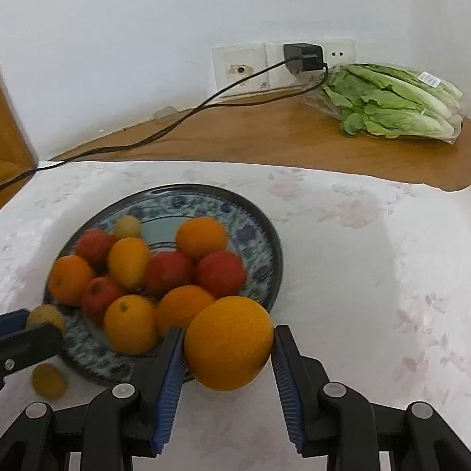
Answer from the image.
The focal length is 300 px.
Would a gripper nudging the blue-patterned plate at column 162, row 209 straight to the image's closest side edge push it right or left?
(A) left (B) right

(A)

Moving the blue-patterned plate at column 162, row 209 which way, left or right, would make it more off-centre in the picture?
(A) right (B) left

(B)

